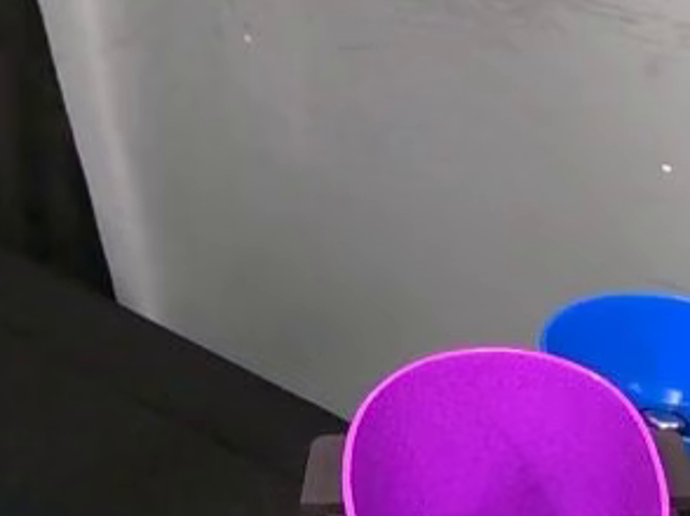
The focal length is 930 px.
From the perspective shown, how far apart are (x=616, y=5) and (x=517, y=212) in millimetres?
189

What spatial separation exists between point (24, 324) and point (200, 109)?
1.326ft

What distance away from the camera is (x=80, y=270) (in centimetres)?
100.8

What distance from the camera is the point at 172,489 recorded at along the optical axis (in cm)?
43.8

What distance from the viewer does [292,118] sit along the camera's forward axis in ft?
2.752

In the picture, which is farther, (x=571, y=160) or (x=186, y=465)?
(x=571, y=160)

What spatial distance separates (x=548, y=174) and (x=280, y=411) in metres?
0.306

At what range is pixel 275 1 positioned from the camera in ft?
2.595

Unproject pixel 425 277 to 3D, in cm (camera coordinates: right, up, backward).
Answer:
(7.2, -1.7, -81.5)

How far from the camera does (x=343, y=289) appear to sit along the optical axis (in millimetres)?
894

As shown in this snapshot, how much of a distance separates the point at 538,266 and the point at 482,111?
0.431 ft

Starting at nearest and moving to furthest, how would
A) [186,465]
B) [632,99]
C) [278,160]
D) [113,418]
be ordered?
[186,465] < [113,418] < [632,99] < [278,160]

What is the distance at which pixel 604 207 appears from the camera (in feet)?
2.174

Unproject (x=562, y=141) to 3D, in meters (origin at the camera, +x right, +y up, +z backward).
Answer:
(0.159, 0.085, -0.661)

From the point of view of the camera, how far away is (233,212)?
0.957 metres

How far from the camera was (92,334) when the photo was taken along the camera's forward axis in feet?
1.806

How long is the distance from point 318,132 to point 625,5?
323 mm

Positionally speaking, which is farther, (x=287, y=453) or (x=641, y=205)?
(x=641, y=205)

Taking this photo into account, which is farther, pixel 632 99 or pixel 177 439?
pixel 632 99

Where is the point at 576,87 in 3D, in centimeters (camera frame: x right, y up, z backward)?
(16.3, 12.0, -63.5)

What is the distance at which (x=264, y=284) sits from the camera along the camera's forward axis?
974 millimetres

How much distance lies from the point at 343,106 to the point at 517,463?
25.29 inches

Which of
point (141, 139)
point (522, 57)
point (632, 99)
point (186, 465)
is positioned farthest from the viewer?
point (141, 139)
